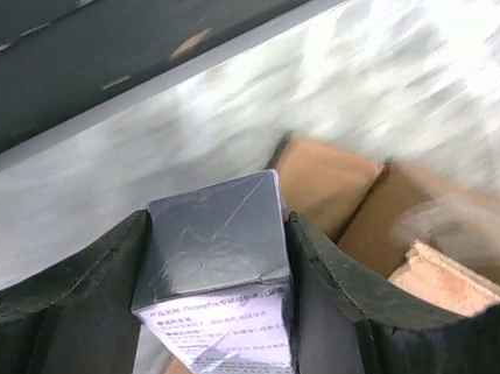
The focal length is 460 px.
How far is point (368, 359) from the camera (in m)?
0.056
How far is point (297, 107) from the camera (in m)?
0.176
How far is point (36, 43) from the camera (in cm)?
14.7
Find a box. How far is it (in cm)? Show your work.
Position in the image: (213, 293)
Opposite edges: (136, 314), (291, 297)
Apparent size = √((291 - 136)² + (314 - 297)²) = 156 px
True size ≈ 4.1 cm
Distance from the camera = focal length × true size / apparent size = 460 × 4.1 / 156 = 12.1 cm
